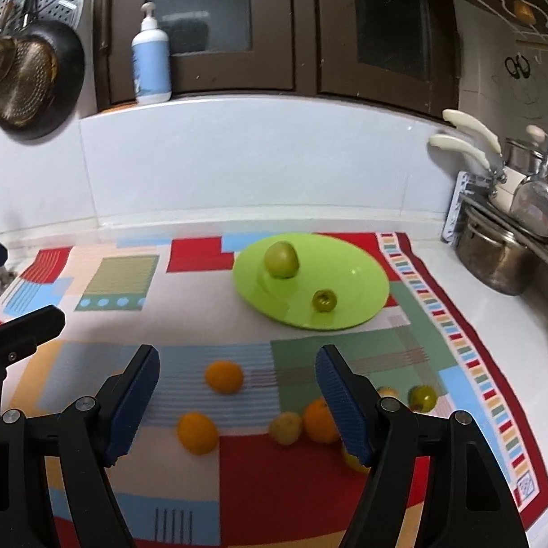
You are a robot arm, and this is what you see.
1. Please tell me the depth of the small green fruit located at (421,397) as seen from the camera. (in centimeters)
I'd estimate 19.9 cm.
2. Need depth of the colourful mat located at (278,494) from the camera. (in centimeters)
I'd estimate 16.2 cm.
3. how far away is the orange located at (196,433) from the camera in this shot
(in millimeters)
About 188 mm.
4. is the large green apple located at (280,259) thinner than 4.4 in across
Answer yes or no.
Yes.
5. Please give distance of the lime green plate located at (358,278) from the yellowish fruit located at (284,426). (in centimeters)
Estimated: 25.6 cm.
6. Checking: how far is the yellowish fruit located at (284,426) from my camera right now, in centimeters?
About 19.2 cm from the camera.
